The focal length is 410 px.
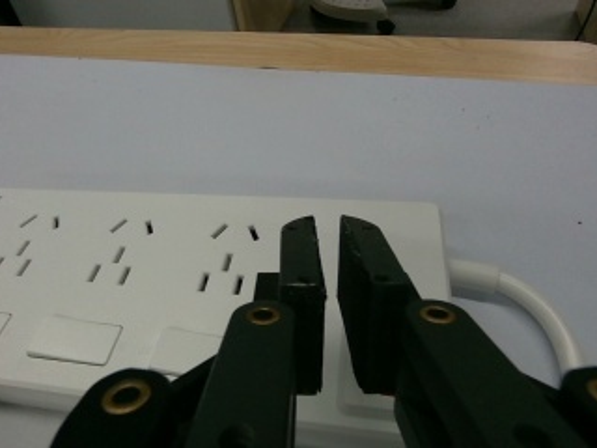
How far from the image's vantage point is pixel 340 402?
111 mm

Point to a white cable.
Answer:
(517, 299)

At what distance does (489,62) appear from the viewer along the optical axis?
0.970ft

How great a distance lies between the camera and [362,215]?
0.156 m

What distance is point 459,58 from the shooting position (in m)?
0.302

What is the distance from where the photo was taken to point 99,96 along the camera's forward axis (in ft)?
0.924

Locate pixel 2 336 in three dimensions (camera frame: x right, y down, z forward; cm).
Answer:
(-10.0, 3.8, 13.5)

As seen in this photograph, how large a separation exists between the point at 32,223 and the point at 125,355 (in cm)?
8.4

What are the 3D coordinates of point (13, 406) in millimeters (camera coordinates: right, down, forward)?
(-103, 66, 144)

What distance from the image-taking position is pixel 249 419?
0.169ft

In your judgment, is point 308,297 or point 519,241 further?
point 519,241

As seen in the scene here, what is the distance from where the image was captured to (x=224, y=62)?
33.4cm

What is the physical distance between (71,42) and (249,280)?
0.376m

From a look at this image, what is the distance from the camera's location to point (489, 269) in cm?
15.0

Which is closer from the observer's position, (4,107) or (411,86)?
(411,86)

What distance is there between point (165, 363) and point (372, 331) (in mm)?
73

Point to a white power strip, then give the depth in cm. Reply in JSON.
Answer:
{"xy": [129, 271], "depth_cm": 14.9}

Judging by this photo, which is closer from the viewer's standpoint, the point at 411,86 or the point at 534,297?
the point at 534,297

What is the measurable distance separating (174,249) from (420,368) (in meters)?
0.111
